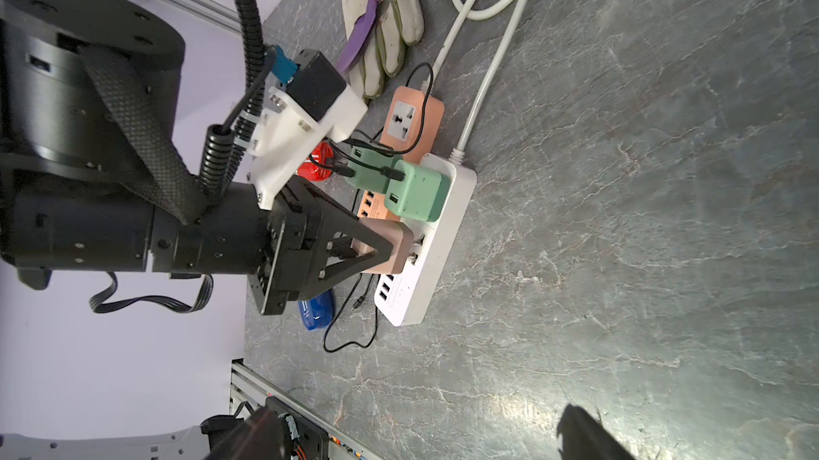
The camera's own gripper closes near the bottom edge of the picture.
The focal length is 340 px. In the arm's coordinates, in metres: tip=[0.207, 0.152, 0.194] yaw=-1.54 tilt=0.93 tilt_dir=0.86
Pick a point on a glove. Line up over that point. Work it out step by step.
Glove: pixel (398, 30)
Spot straight below the gripper: (611, 342)
Offset right in the image ≈ -0.205 m
Offset up in the image ≈ 0.310 m
Image right, in the arm's axes = (cos(yaw), sin(yaw)) = (cos(-1.54), sin(-1.54)) = (0.031, -1.000)
Image up, in the arm's axes = (-sin(yaw), cos(yaw)) = (1.000, 0.031)
Move = offset right × image right + offset up × image up = -0.205 × (0.031, -1.000) + 0.310 × (1.000, 0.031) = (0.304, 0.215) m
Goal = tip + move = (0.207, 0.152) + (0.304, 0.215) = (0.511, 0.367) m
Length of the move = √(0.304² + 0.215²) = 0.372 m
Lined up already (within 0.02 m)? 0.372 ≥ 0.02, so no
